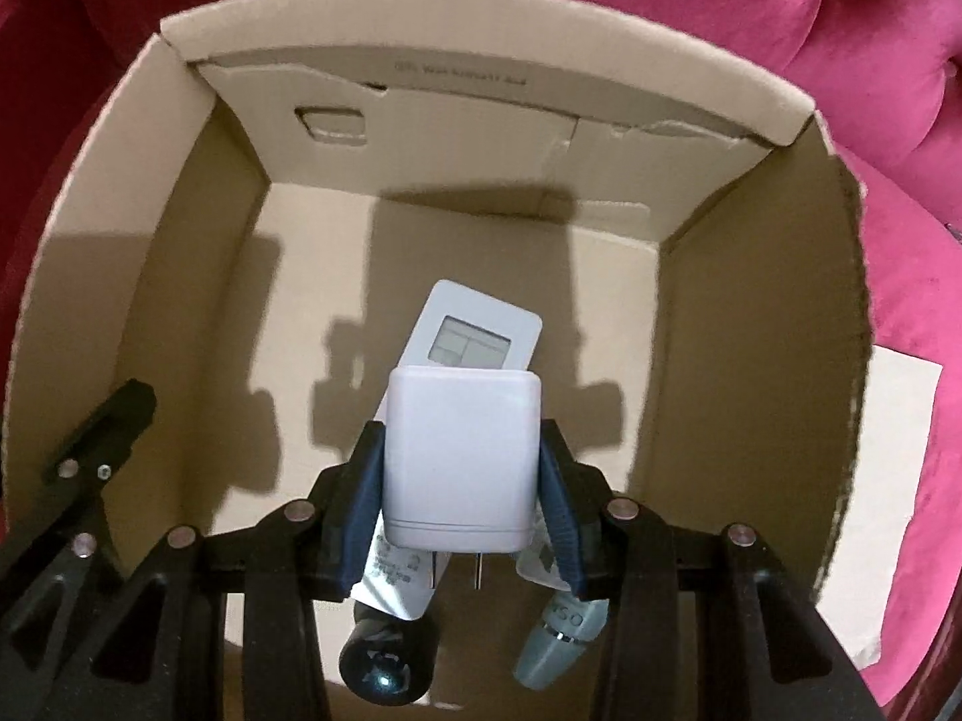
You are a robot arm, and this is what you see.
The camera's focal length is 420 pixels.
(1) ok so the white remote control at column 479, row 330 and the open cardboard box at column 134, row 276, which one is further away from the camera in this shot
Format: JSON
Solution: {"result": "white remote control"}
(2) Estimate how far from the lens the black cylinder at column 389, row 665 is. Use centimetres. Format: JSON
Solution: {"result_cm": 11.1}
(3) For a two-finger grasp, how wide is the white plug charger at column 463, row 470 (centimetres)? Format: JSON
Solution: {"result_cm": 4.0}
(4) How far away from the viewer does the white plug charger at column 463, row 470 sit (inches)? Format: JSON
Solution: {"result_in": 4.0}
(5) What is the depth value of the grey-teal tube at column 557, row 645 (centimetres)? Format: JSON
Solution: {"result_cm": 12.2}
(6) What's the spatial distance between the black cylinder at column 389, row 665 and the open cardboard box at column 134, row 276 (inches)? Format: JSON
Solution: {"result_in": 6.4}
